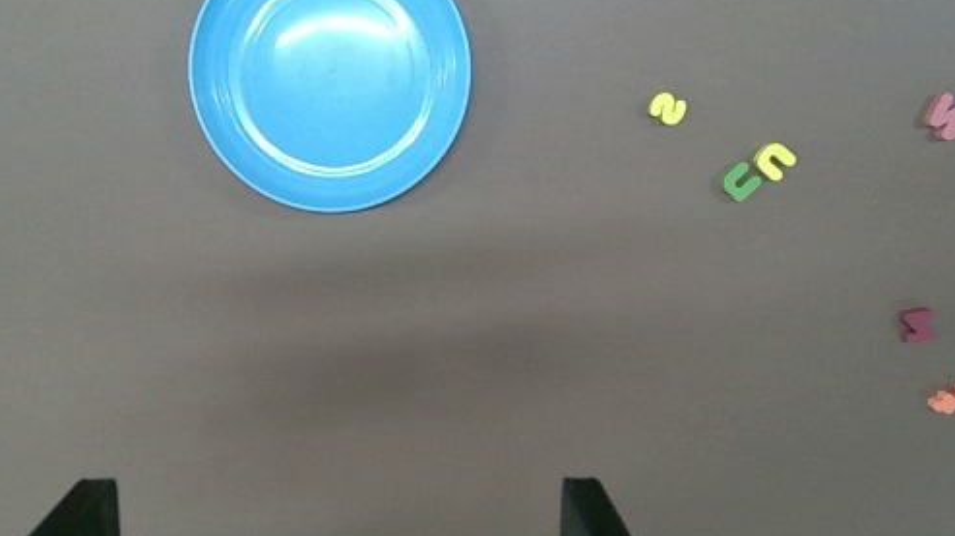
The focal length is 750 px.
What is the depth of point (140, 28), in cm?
54.5
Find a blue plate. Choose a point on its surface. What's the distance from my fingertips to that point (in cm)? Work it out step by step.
Where the fingertips would meet: at (342, 495), depth ≈ 16.4 cm
Blue plate: at (330, 47), depth ≈ 54.2 cm
Forward = object depth − fingertip depth = 54.2 − 16.4 = 37.8 cm
Right of the fingertips ≈ -3.2 cm
Down from the fingertips ≈ -18.1 cm
Total distance = √(forward² + right² + down²) = √(37.8² + (-3.2)² + (-18.1)²) = 42.0 cm
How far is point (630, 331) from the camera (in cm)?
57.7
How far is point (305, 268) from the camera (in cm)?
57.2
